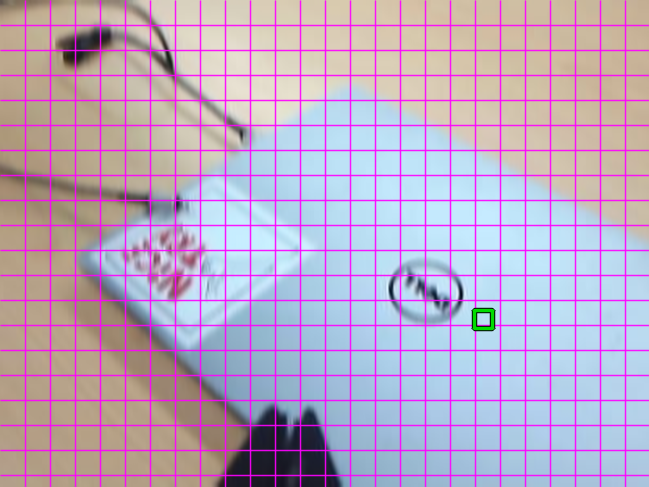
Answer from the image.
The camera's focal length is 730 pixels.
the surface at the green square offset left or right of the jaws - Right by 6.7 cm
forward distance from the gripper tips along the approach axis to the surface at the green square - 22.1 cm
